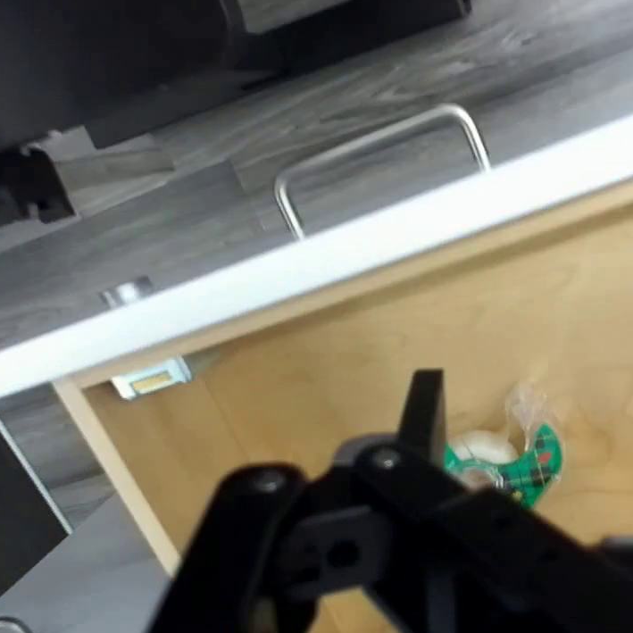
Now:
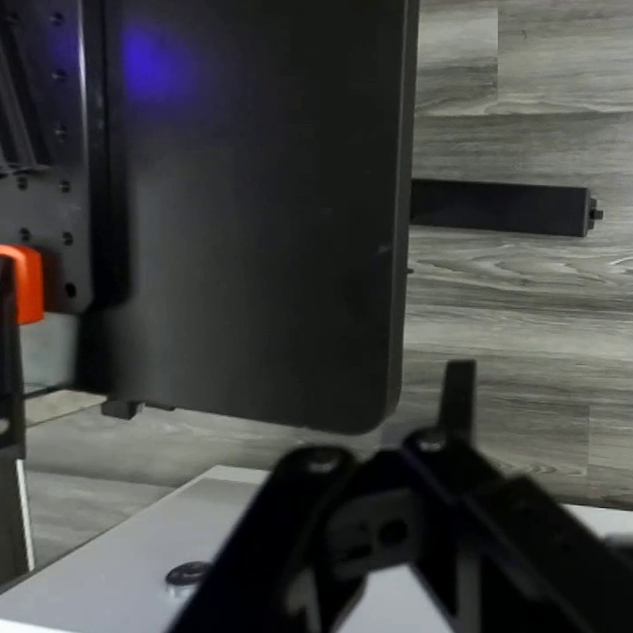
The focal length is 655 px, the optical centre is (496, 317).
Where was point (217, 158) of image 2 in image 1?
out of view
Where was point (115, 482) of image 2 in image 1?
hidden
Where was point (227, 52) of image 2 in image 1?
out of view
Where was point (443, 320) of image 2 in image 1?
[367, 169]
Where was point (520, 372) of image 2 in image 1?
hidden
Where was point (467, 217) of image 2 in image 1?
[347, 52]
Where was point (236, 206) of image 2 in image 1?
out of view
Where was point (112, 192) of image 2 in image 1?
out of view
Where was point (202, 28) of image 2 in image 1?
out of view
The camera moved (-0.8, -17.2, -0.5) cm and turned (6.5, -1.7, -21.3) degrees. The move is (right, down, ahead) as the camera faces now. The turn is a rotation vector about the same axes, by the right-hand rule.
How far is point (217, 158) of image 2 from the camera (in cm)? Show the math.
Same point in image 1: out of view, so can't triangulate
Depth by eye ~ 32.5 cm
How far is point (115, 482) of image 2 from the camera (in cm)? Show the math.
Same point in image 1: hidden, so can't triangulate
Depth by eye ~ 133.5 cm
